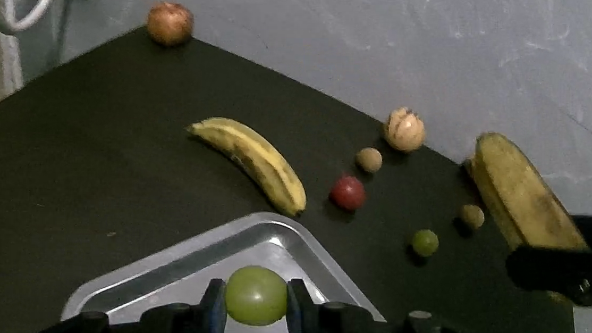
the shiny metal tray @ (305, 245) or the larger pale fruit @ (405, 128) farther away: the larger pale fruit
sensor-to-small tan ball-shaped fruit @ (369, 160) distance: 404 millimetres
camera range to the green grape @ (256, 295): 152 millimetres
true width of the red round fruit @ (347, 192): 33 millimetres
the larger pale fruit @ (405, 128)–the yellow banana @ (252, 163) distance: 197 millimetres
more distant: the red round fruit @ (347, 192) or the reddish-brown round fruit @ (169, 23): the reddish-brown round fruit
